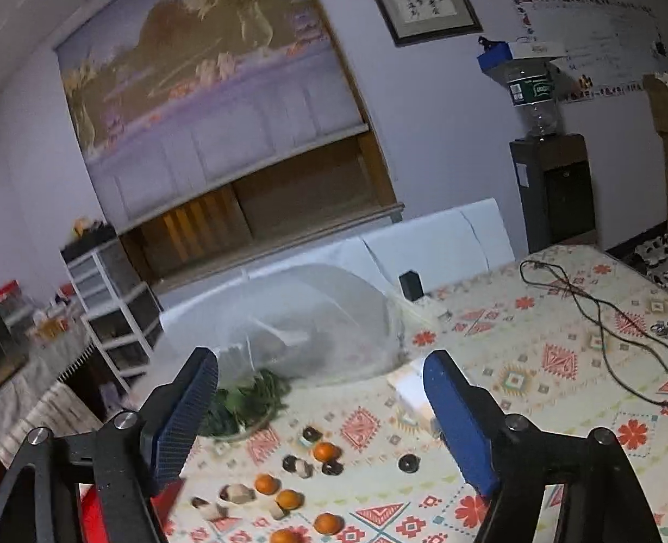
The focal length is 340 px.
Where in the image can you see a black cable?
(607, 324)

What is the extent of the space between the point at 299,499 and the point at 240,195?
1.569 m

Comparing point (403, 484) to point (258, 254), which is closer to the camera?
point (403, 484)

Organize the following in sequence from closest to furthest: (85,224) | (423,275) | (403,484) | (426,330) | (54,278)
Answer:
(403,484), (426,330), (423,275), (85,224), (54,278)

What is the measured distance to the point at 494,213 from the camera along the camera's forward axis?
1.057 m

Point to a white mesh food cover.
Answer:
[314,324]

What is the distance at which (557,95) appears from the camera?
137.3 centimetres

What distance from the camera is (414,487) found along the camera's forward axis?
1.266ft

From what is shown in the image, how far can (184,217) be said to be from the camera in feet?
5.905

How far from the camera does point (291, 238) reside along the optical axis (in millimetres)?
1704

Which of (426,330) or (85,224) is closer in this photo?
(426,330)

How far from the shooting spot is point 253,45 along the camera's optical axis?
51.90 inches

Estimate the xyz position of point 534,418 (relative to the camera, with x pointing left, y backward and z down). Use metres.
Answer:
(-0.307, -0.405, 0.224)

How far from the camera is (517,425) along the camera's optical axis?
3.03 inches

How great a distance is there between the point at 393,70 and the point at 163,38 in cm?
122.1

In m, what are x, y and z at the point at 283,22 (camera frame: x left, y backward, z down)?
(0.233, -1.281, -1.211)

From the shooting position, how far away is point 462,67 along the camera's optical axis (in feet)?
4.465

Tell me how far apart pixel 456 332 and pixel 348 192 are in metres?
1.181

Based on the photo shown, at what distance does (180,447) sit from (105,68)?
2.131m

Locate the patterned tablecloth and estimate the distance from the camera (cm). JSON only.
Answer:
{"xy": [542, 356], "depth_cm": 50.8}
